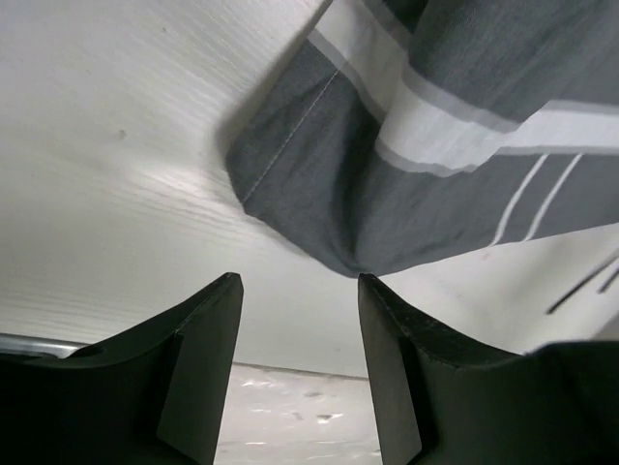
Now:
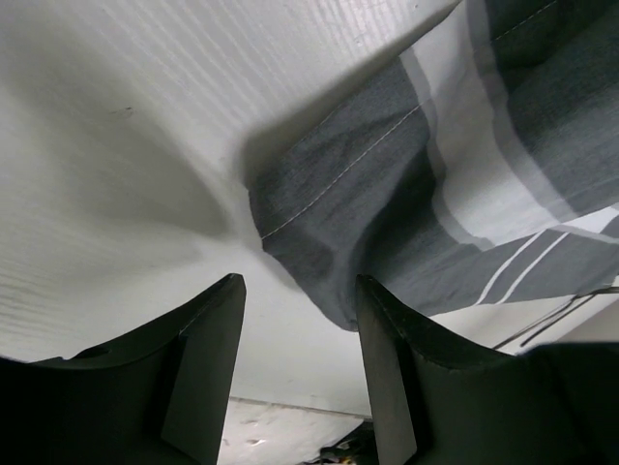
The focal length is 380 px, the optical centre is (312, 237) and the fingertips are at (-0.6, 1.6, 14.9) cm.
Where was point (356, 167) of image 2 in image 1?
[299, 131]
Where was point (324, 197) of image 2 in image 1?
[278, 160]
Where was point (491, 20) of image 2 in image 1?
out of view
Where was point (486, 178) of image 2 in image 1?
[402, 110]
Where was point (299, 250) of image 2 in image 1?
[272, 206]
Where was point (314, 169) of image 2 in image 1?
[264, 140]
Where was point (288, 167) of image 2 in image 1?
[242, 143]
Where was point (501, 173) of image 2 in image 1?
[412, 102]
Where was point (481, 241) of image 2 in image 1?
[434, 168]
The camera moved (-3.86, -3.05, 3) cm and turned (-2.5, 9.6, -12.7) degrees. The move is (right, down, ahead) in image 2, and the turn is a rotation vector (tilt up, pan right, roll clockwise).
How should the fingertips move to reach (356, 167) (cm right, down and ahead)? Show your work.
Same point in image 1: (299, 131)
Lens distortion: small
With the camera's turn undone = (299, 131) rotated by (2.5, -9.6, 12.7) degrees = (261, 104)
Shift in x = 261 - 356 = -95 px
Pixels from centre = 261 - 312 = -51 px
Depth = (focal length * move right - pixels from centre * move ahead) / shift = (380 * (-3.86) - (-51) * 3) / (-95) = (-1466.8 - (-153)) / (-95) = -1313.8 / (-95) = 13.8 cm
Right of the camera = (x - centre x) * depth / focal length = (356 - 312) * 13.8 / 380 = 1.6 cm
Down from the camera = (y - centre y) * depth / focal length = (167 - 237) * 13.8 / 380 = -2.5 cm
Offset = (right, down, depth) - fingertips = (1.6, -2.5, 13.8) - (-0.6, 1.6, 14.9) = (2.2, -4.1, -1.1) cm
Is that point where the fingertips would close? no
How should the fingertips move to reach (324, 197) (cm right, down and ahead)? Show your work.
Same point in image 1: (278, 160)
Lens distortion: small
With the camera's turn undone = (278, 160) rotated by (2.5, -9.6, 12.7) degrees = (233, 127)
Shift in x = 233 - 324 = -91 px
Pixels from centre = 233 - 312 = -79 px
Depth = (focal length * move right - pixels from centre * move ahead) / shift = (380 * (-3.86) - (-79) * 3) / (-91) = (-1466.8 - (-237)) / (-91) = -1229.8 / (-91) = 13.5 cm
Right of the camera = (x - centre x) * depth / focal length = (324 - 312) * 13.5 / 380 = 0.4 cm
Down from the camera = (y - centre y) * depth / focal length = (197 - 237) * 13.5 / 380 = -1.4 cm
Offset = (right, down, depth) - fingertips = (0.4, -1.4, 13.5) - (-0.6, 1.6, 14.9) = (1.0, -3.0, -1.4) cm
Is that point where the fingertips would close? no
